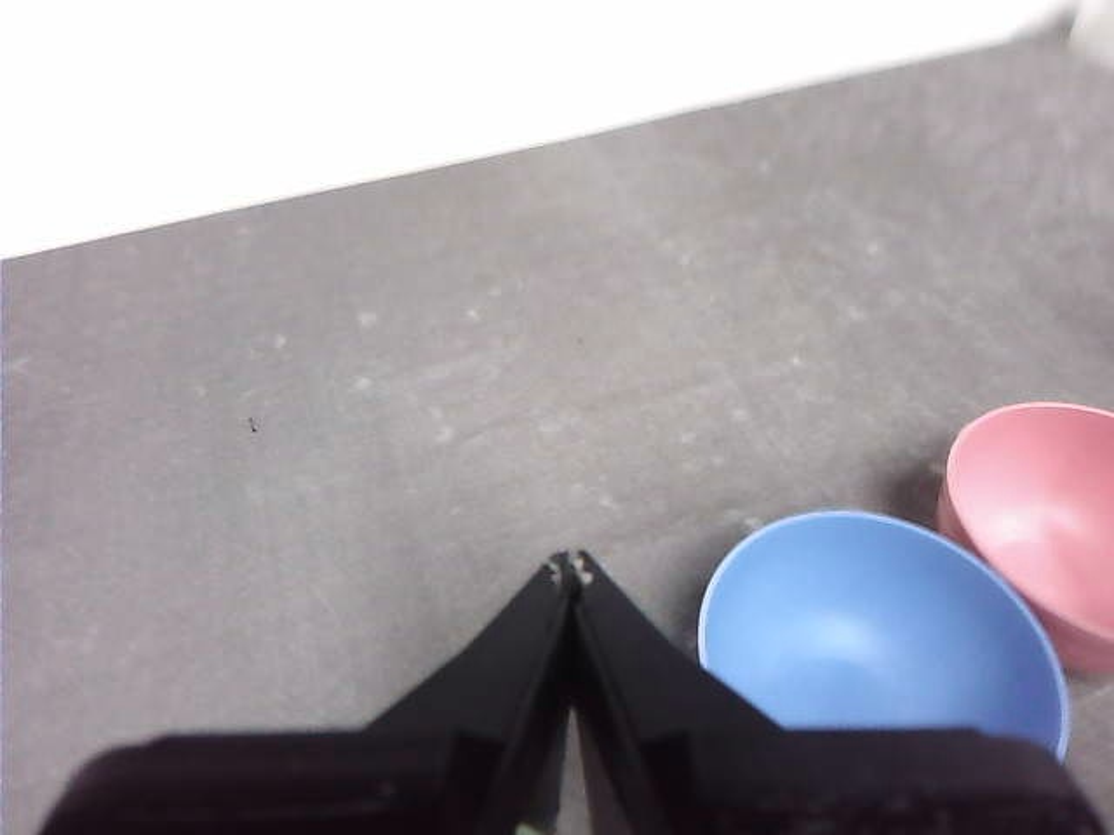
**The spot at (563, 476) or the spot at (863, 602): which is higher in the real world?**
spot at (863, 602)

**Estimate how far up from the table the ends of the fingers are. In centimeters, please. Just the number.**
27.8

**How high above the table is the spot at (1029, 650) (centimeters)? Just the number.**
7.0

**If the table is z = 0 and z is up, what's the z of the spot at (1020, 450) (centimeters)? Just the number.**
4.2

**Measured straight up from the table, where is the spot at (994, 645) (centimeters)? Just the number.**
5.5

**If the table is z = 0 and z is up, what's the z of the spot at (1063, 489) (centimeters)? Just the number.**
2.0

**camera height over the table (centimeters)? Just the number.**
39.4

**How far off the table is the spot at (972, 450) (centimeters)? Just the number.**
5.4

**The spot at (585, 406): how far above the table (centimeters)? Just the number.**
0.0

